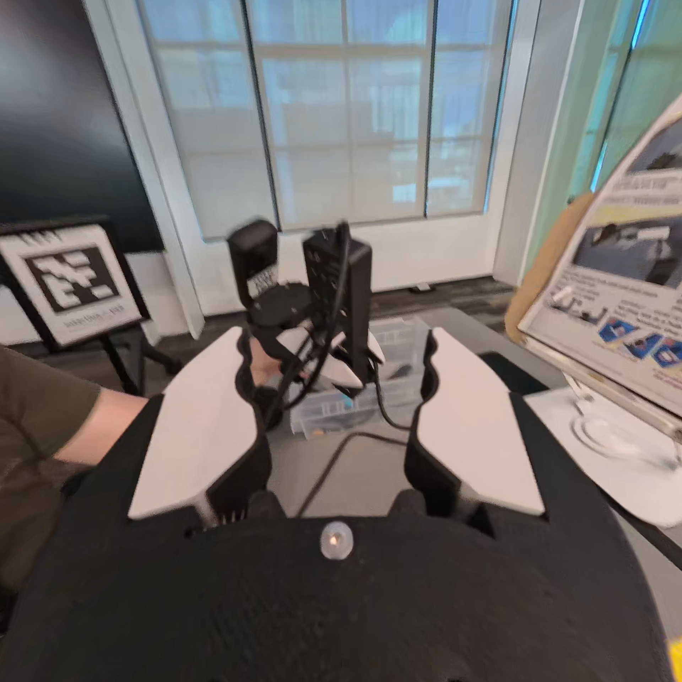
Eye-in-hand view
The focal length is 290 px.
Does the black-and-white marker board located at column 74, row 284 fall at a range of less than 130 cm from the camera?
yep
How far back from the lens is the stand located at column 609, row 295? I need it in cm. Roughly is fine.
Looking through the camera, the stand located at column 609, row 295 is about 35 cm away.
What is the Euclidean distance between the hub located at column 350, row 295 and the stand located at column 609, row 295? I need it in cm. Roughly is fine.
The stand located at column 609, row 295 lies at a distance from the hub located at column 350, row 295 of about 36 cm.
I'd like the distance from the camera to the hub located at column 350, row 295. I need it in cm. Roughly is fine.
The z-distance from the camera to the hub located at column 350, row 295 is 19 cm.
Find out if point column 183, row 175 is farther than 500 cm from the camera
nope
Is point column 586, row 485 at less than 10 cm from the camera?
yep
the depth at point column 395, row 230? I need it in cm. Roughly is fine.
Point column 395, row 230 has a depth from the camera of 300 cm.
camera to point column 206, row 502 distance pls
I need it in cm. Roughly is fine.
Point column 206, row 502 appears at a camera distance of 6 cm.
